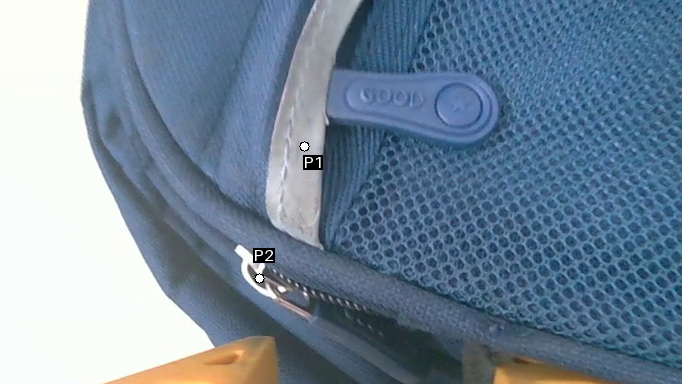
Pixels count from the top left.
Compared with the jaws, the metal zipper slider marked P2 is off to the left.
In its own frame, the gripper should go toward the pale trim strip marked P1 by 0.012 meters to the left and 0.043 meters up.
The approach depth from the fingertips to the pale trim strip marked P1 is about 0.008 meters.
